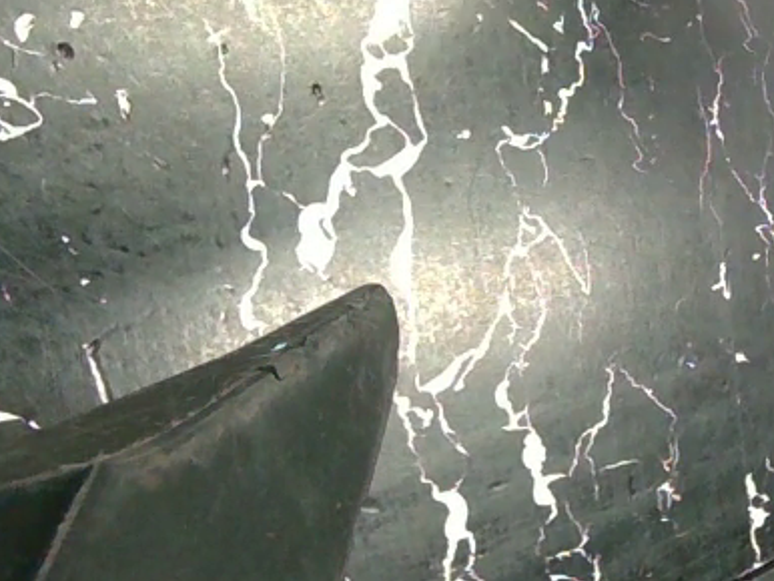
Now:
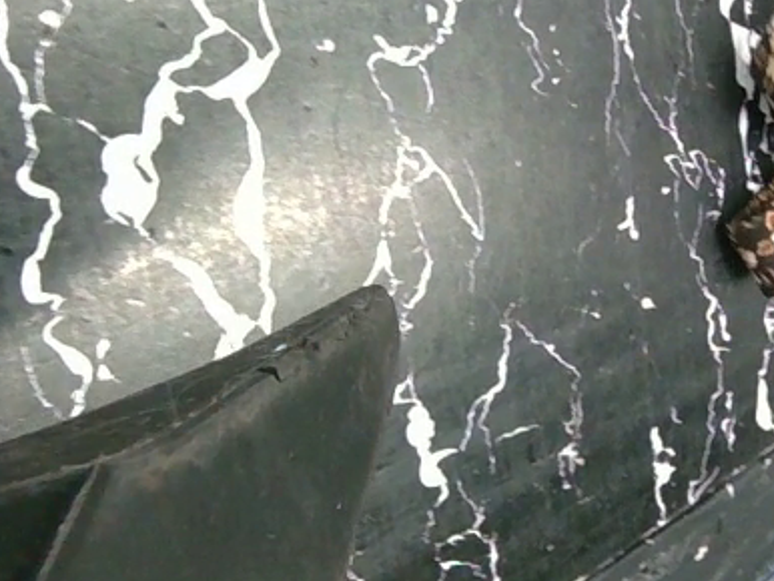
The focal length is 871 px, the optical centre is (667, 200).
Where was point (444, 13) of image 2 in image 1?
[558, 106]
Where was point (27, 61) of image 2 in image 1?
[252, 150]
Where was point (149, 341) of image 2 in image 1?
hidden
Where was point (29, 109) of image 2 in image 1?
[251, 184]
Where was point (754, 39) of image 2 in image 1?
out of view
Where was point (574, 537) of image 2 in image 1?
[671, 568]
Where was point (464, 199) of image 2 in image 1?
[573, 259]
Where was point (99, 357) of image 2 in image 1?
hidden
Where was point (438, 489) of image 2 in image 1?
[548, 508]
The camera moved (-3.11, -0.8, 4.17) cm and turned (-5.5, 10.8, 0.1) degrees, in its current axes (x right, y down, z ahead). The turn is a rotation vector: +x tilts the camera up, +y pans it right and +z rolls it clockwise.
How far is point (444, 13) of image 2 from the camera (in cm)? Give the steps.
In image 1: (558, 106)
Lens distortion: small
Corrected for the turn = (558, 106) rotated by (5.5, -10.8, -0.1) degrees = (382, 14)
Disparity in x = 382 - 444 = -62 px
Pixels from centre = 382 - 667 = -285 px
Depth = (focal length · move right - pixels from centre · move ahead) / disparity = (871 · (-3.11) - (-285) · 4.17) / (-62) = (-2708.81 - (-1188.45)) / (-62) = -1520.36 / (-62) = 24.5 cm
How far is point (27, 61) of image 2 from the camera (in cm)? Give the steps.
In image 1: (252, 150)
Lens distortion: too large to triangulate
Depth ≈ 18.2 cm
